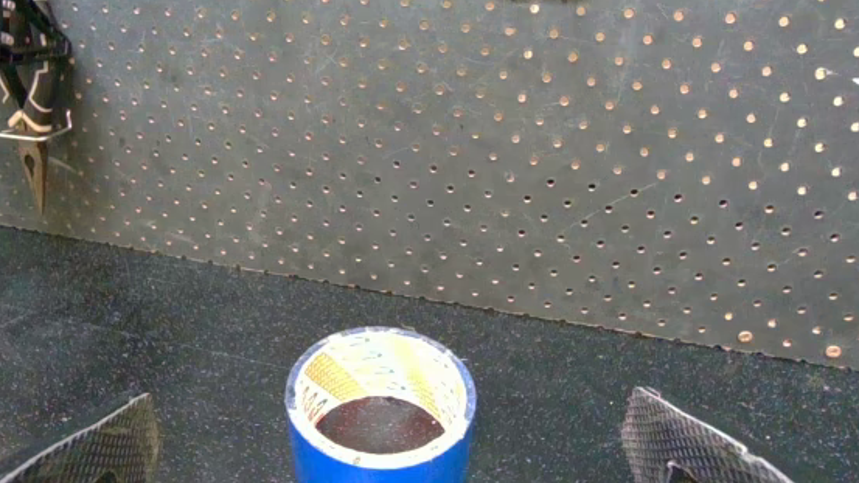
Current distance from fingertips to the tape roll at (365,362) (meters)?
Approx. 0.180 metres

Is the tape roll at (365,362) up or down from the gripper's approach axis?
Down

